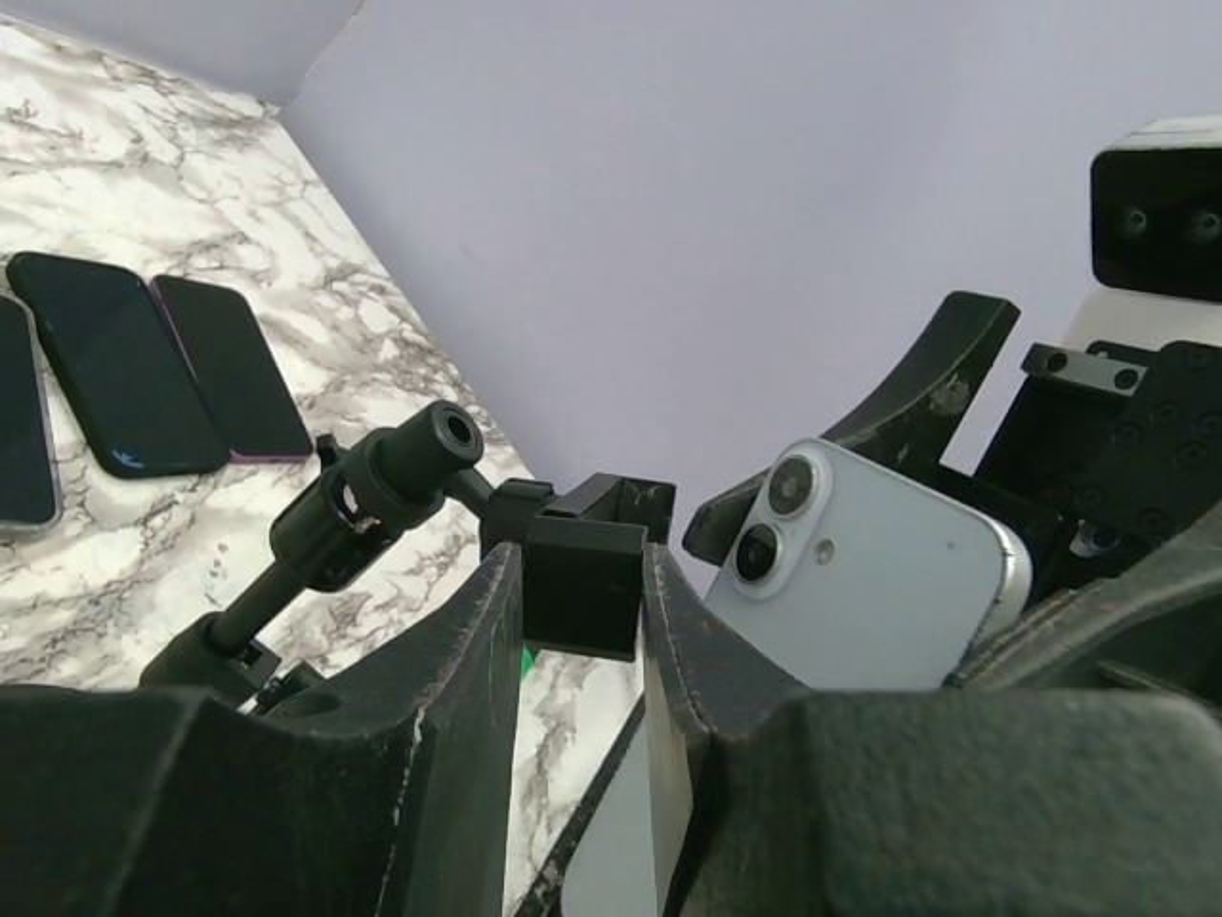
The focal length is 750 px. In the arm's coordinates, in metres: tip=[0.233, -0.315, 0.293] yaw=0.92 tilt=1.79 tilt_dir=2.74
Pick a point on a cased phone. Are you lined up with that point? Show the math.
Cased phone: at (860, 577)
Going straight down, the gripper lands at: (583, 562)
Offset right in the picture: about 0.041 m
Offset up in the picture: about 0.001 m
Picture right, in the arm's axes = (cos(yaw), sin(yaw)) = (cos(0.92), sin(0.92)) = (0.606, 0.796)
Picture up, in the arm's axes = (-sin(yaw), cos(yaw)) = (-0.796, 0.606)
Move = offset right * picture right + offset up * picture up = 0.041 * (0.606, 0.796) + 0.001 * (-0.796, 0.606) = (0.024, 0.033) m
Goal = tip + move = (0.233, -0.315) + (0.024, 0.033) = (0.257, -0.282) m
Distance to move = sqrt(0.024^2 + 0.033^2) = 0.041 m
Lined up (within 0.02 m)? 0.041 >= 0.02, so no
